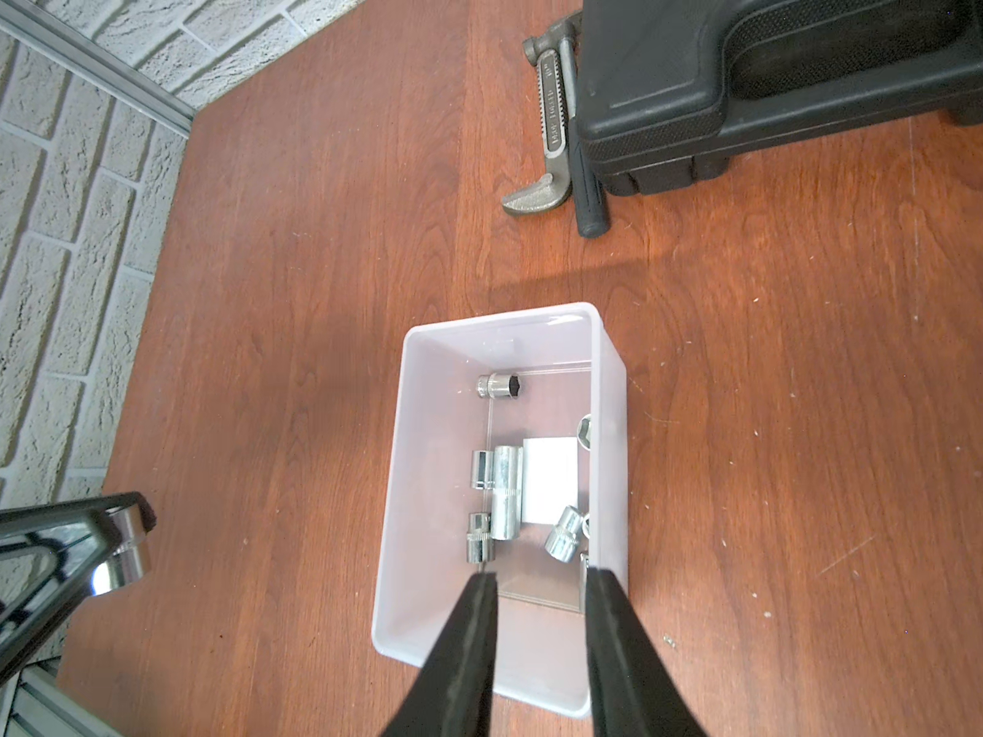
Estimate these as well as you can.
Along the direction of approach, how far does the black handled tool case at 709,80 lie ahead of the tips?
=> About 15.5 centimeters.
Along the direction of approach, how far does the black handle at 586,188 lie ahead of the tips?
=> About 21.9 centimeters.
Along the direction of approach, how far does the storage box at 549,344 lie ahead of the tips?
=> About 13.9 centimeters.
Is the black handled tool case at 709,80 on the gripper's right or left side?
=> For the black handled tool case at 709,80, it's right.
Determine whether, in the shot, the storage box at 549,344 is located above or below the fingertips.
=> In the shot, the storage box at 549,344 is above the fingertips.
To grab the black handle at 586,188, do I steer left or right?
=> It's right for the black handle at 586,188.
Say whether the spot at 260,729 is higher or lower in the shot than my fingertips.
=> In the shot, the spot at 260,729 appears lower than the fingertips.
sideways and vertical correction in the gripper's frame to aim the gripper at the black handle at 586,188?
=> The alignment correction needed for the black handle at 586,188 in the end effector's frame is 2.4 centimeters to the right and 6.3 centimeters up.
